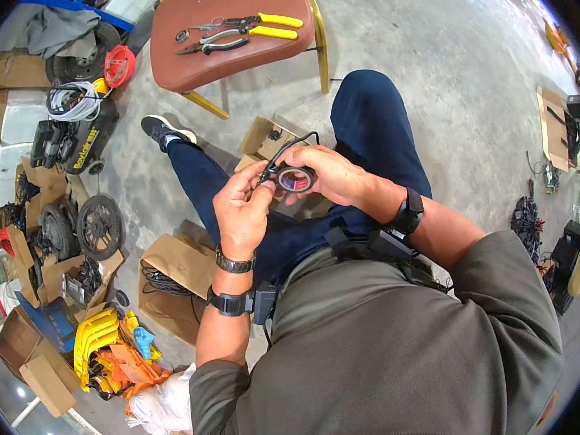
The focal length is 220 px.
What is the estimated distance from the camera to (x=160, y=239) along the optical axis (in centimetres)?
75.1

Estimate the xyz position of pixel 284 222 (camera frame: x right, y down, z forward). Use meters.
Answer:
(-0.012, 0.011, 0.486)

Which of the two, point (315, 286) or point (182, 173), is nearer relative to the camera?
point (315, 286)

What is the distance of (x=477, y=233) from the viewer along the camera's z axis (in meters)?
0.235

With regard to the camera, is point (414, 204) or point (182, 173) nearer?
point (414, 204)

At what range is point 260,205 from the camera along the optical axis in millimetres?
281

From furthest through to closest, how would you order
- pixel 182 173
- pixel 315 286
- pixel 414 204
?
pixel 182 173, pixel 315 286, pixel 414 204

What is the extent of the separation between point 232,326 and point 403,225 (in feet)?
0.965

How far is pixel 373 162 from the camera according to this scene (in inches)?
14.15

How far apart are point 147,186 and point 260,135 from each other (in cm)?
67.6

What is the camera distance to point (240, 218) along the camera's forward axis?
10.73 inches

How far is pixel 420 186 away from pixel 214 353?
0.449m

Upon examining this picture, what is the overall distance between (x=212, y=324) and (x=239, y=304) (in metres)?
0.058

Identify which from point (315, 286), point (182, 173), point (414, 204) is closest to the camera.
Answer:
point (414, 204)

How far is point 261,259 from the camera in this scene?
0.484 m

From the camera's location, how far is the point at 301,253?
42.0 cm

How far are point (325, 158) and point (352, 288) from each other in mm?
168

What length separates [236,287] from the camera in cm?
30.5

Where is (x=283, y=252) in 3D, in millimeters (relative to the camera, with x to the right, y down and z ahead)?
(-13, 72, 461)

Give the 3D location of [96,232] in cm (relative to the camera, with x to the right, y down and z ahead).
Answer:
(-115.9, 8.7, 95.7)

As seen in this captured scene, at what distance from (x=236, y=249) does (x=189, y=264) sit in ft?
1.836

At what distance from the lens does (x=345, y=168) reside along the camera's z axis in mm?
273
